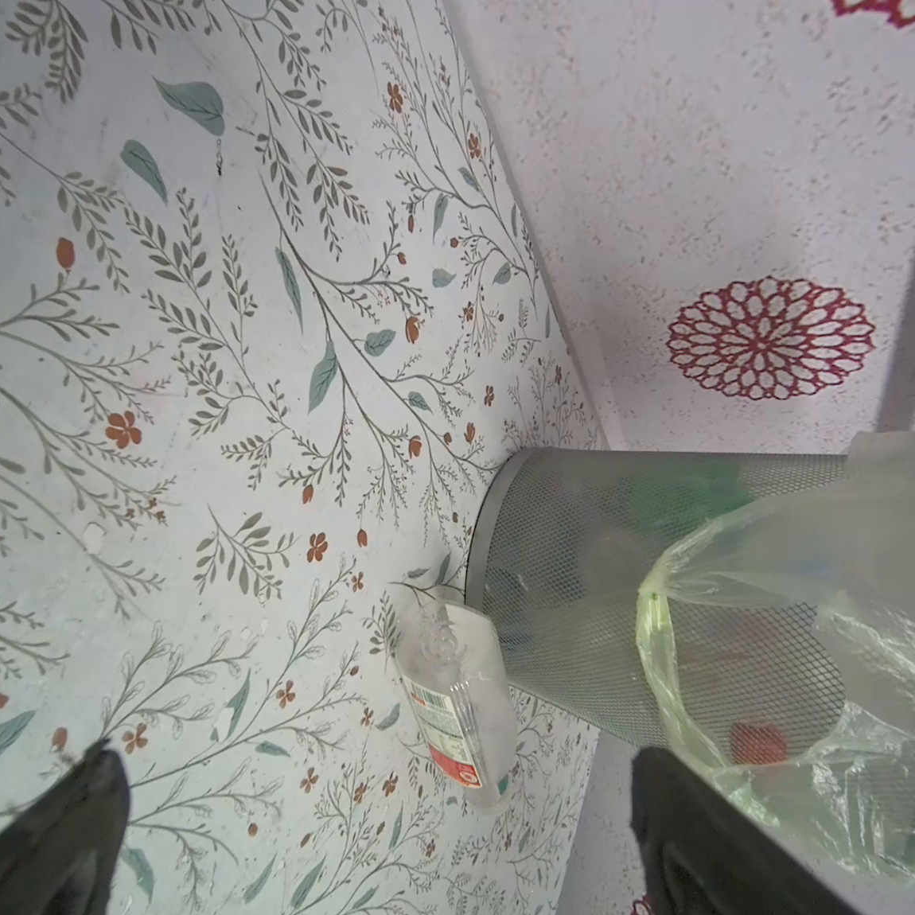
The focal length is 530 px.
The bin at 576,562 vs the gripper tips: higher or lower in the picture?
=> higher
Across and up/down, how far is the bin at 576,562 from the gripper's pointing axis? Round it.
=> right 6 inches, down 6 inches
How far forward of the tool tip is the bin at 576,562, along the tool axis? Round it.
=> about 10 inches
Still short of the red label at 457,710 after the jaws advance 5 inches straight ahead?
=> yes
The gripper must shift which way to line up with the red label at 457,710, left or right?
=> right
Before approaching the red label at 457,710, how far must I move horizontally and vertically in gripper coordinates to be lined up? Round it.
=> right 2 inches, down 8 inches
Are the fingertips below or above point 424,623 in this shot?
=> below
